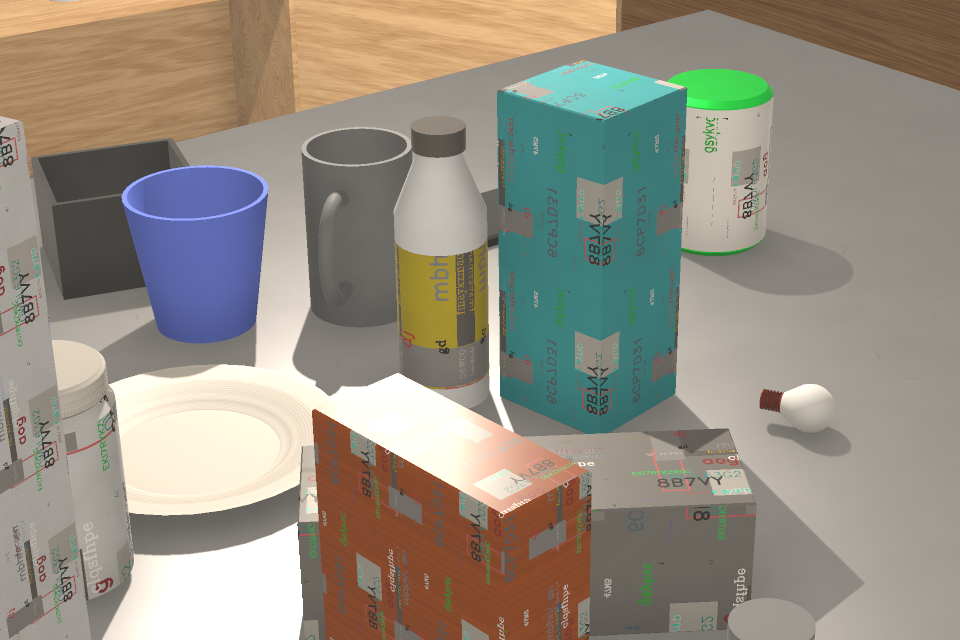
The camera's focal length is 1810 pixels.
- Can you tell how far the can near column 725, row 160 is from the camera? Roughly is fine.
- 1.19 m
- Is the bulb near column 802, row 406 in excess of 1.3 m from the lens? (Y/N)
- N
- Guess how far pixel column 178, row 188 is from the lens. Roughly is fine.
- 1.14 m
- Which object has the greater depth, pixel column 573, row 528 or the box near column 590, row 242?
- the box near column 590, row 242
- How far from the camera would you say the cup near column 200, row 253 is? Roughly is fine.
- 1.08 m
